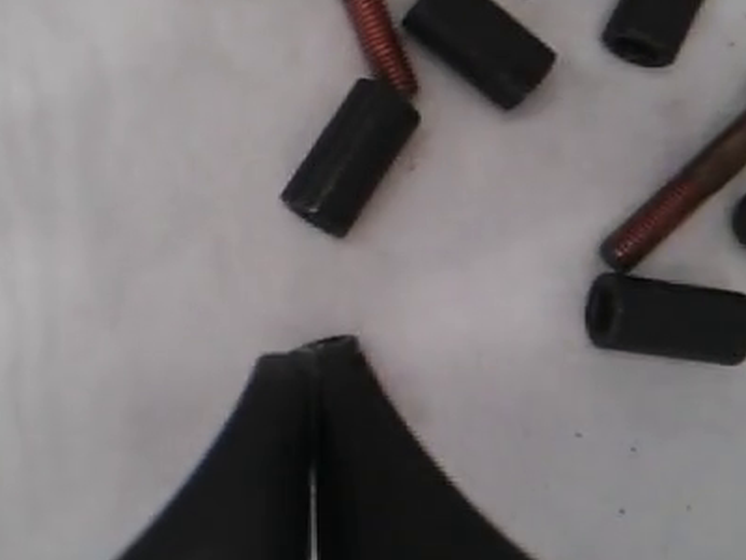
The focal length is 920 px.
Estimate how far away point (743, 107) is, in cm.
22.7
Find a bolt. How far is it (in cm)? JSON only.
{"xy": [722, 152], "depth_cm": 21.6}
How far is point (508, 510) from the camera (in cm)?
21.0
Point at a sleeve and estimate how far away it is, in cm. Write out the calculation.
Location: (349, 155)
Opposite edges: (308, 222), (396, 90)
Size in the image = √((396 - 308)² + (222 - 90)²) = 159 px
Physical size ≈ 3.5 cm
Distance from the camera = focal length · physical size / size in the image = 920 · 3.5 / 159 = 20.3 cm
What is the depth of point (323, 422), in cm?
9.9
